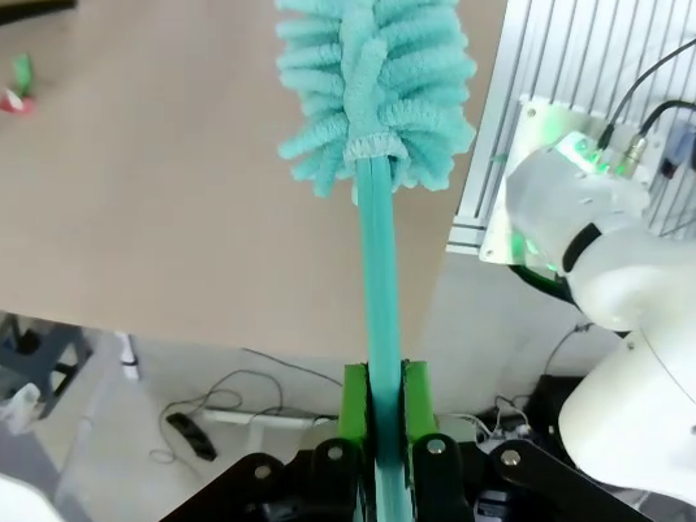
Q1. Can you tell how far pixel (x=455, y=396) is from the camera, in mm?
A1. That's 1901 mm.

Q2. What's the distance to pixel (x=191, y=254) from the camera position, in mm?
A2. It's roughly 498 mm from the lens.

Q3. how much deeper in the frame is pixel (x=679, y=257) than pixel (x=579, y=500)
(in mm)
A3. Depth difference is 247 mm.

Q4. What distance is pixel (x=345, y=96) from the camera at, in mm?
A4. Maybe 122 mm.

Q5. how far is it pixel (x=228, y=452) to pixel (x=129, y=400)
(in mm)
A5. 540 mm or so.

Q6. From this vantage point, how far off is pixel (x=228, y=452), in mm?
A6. 2127 mm from the camera.

